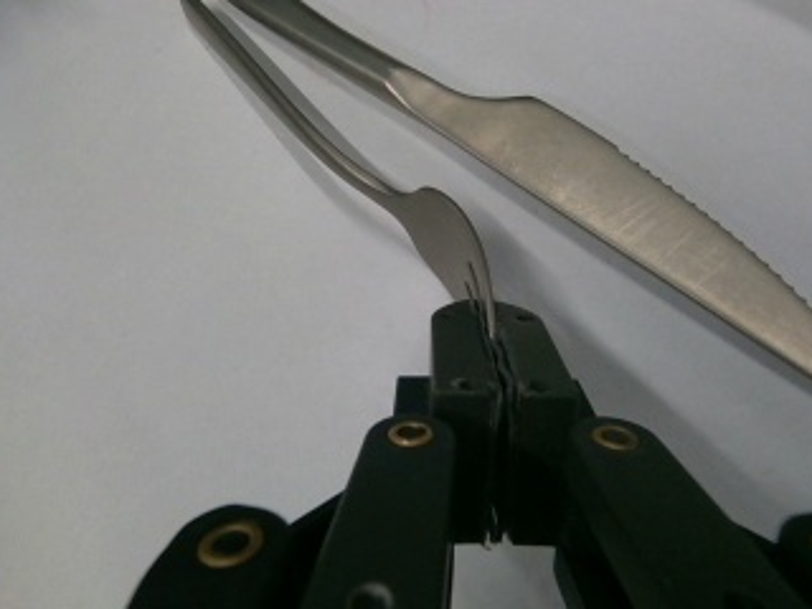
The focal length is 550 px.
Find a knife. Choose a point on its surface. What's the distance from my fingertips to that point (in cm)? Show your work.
Where the fingertips would meet: at (469, 336), depth ~ 11.2 cm
Knife: at (625, 201), depth ~ 11.7 cm
Ahead = object depth - fingertip depth = 11.7 - 11.2 = 0.5 cm
Right of the fingertips ~ 3.3 cm
Down from the fingertips ~ -2.8 cm
Total distance = sqrt(ahead**2 + right**2 + down**2) = sqrt(0.5**2 + 3.3**2 + (-2.8)**2) = 4.4 cm
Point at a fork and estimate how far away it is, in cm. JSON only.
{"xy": [435, 222], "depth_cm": 11.7}
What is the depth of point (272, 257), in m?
0.142
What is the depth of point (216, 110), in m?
0.170
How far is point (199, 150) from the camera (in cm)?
16.6
